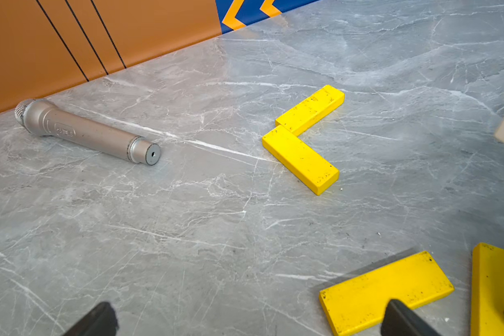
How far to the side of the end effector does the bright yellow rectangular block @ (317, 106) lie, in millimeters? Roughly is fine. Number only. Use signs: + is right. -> +82
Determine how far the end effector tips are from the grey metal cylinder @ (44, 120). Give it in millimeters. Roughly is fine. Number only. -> 400
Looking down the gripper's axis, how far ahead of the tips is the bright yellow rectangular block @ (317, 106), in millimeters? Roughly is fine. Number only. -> 265
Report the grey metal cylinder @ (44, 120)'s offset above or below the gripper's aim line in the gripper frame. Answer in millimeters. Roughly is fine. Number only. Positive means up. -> -36
